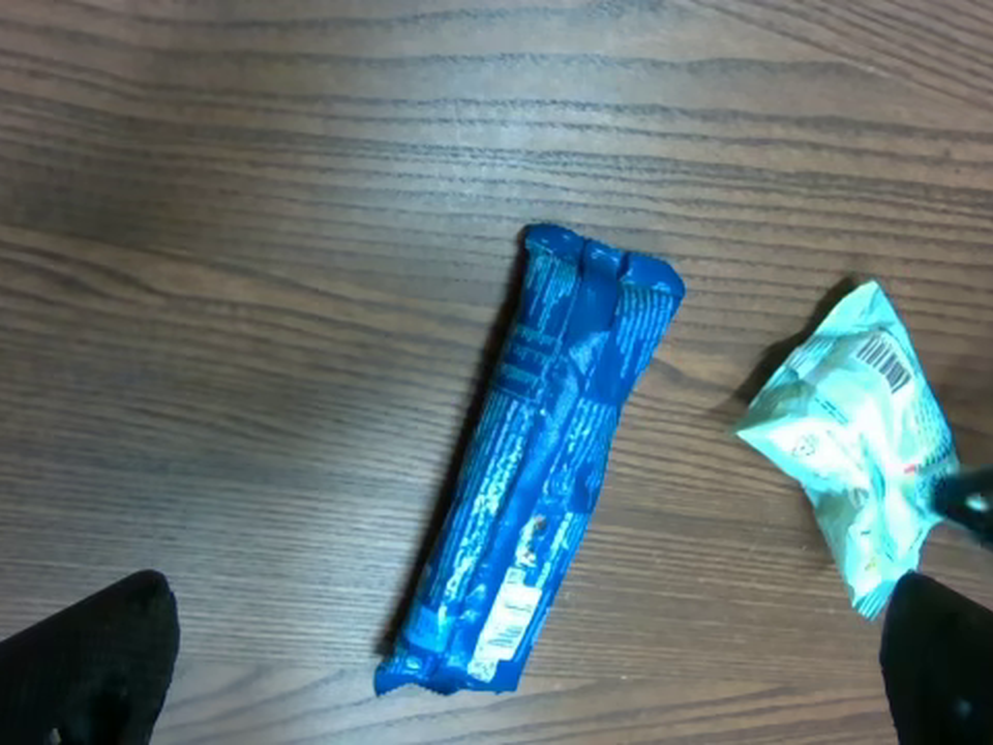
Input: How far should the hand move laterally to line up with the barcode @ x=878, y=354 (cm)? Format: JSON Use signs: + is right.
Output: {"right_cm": 14.5}
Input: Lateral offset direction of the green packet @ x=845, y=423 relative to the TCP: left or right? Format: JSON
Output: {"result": "right"}
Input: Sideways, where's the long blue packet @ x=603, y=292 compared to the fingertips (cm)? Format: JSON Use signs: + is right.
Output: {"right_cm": 2.9}
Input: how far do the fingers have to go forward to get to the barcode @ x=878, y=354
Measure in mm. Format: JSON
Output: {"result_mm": 177}
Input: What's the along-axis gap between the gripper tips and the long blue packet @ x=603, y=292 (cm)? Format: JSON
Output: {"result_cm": 15.4}
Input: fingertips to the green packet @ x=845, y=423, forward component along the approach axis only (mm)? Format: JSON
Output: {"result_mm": 161}
